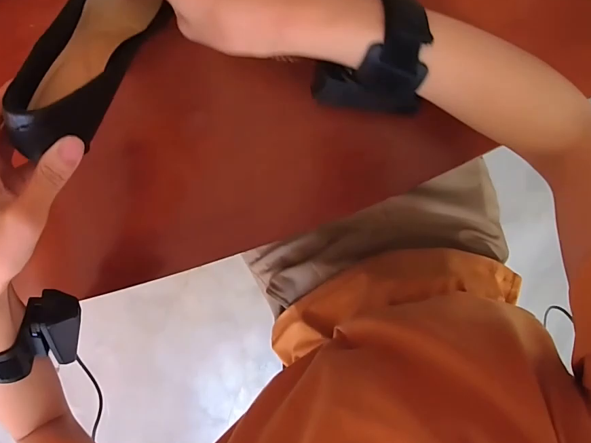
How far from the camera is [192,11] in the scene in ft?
0.681

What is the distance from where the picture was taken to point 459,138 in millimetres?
295

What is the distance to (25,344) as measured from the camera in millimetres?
242

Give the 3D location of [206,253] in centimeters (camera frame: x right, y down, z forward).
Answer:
(-7.3, 2.7, 34.4)

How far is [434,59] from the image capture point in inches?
7.92

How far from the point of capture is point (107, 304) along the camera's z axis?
1.145m

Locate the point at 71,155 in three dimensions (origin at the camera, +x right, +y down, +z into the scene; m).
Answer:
(-0.116, -0.034, 0.195)

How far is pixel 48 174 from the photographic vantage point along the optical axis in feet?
0.624

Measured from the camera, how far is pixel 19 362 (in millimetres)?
236

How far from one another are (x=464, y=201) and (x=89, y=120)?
1.485 ft

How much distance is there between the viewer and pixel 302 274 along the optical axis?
515mm

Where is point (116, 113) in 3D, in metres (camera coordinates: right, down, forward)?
(-0.153, -0.093, 0.330)

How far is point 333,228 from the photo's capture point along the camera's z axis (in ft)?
1.711
